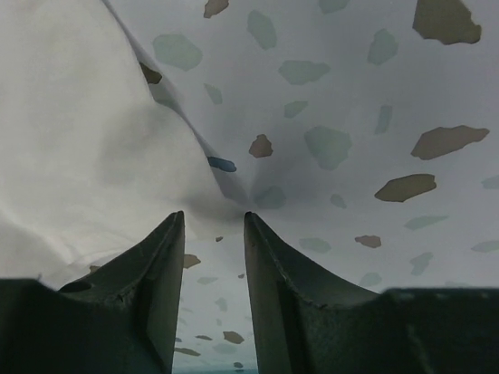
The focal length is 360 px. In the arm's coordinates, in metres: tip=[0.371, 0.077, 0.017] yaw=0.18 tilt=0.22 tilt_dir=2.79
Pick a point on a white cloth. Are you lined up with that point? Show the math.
White cloth: at (52, 160)
Going straight down, the gripper lands at: (217, 201)
Gap right in the picture: about -0.077 m
Gap up in the picture: about 0.009 m
Picture right, in the arm's axes = (cos(yaw), sin(yaw)) = (cos(0.18), sin(0.18)) = (0.984, 0.179)
Picture up, in the arm's axes = (-sin(yaw), cos(yaw)) = (-0.179, 0.984)
Move = gap right * picture right + gap up * picture up = -0.077 * (0.984, 0.179) + 0.009 * (-0.179, 0.984) = (-0.077, -0.005) m
Goal = tip + move = (0.371, 0.077) + (-0.077, -0.005) = (0.294, 0.072) m
Length of the move = sqrt((-0.077)^2 + (-0.005)^2) = 0.077 m
Lined up (within 0.02 m)? 0.077 >= 0.02, so no
